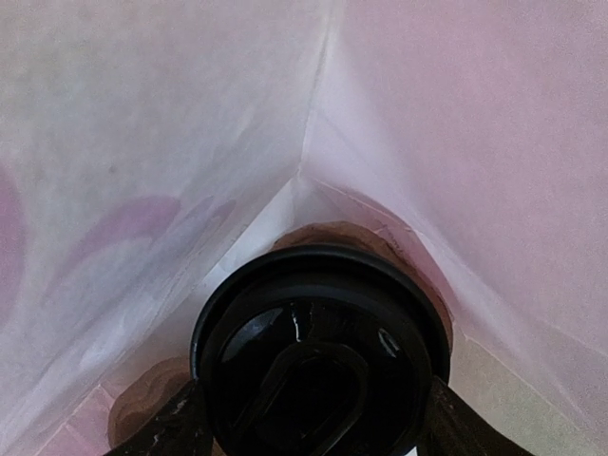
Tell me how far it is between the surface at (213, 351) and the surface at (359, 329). 4.0cm.
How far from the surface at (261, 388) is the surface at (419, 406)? 4.5cm.
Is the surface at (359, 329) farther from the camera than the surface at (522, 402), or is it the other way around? The surface at (522, 402).
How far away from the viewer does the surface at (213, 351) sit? 8.2cm.
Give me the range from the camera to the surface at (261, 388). 8.1cm.
